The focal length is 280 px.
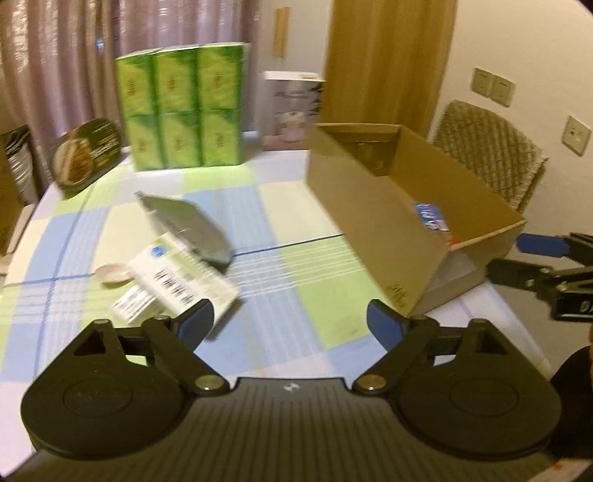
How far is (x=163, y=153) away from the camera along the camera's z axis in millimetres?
524

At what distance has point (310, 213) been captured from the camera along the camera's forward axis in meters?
0.477

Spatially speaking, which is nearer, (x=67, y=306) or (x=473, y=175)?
(x=67, y=306)

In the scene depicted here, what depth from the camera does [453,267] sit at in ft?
0.872

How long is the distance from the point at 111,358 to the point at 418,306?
31.7cm

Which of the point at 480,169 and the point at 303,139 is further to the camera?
the point at 480,169

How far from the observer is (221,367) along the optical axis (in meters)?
0.262

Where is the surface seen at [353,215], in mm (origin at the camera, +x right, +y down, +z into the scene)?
(89, -30, 392)

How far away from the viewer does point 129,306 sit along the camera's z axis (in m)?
0.273

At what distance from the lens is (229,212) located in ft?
1.508

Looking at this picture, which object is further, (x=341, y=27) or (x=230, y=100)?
(x=341, y=27)

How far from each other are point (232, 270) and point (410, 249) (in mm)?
228

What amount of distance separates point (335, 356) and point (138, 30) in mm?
1571

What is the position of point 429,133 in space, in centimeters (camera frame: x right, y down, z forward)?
(55.2, -41.3, 95.5)

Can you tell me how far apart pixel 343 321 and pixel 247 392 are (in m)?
0.282

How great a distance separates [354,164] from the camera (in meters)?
0.360

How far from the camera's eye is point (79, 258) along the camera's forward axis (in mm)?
340

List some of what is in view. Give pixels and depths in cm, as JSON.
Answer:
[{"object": "small pink dish", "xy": [115, 274], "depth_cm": 32.9}, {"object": "food package", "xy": [87, 156], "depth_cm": 46.2}, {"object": "white appliance box", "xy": [291, 108], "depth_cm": 58.1}, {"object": "silver pouch", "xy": [189, 226], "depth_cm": 33.6}, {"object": "open cardboard box", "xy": [374, 230], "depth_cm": 34.8}, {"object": "wicker chair", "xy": [489, 148], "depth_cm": 66.8}]
